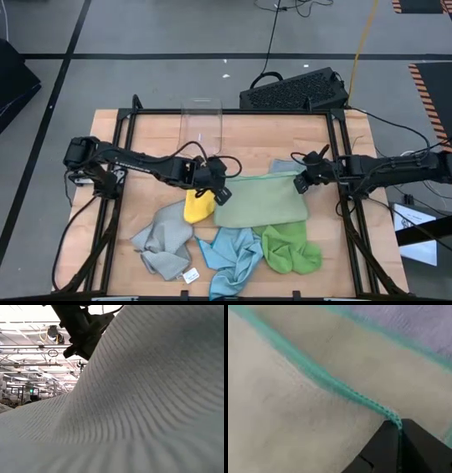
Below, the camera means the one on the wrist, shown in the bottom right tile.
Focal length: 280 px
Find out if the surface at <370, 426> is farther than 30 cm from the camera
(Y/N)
N
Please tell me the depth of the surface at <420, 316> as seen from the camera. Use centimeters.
15.1 cm
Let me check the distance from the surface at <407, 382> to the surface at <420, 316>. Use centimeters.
4.0 cm
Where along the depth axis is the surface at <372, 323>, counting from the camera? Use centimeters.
15.7 cm
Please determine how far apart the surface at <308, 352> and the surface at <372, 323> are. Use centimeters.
3.9 cm
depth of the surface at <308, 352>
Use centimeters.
15.9 cm
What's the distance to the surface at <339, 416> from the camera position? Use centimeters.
14.2 cm
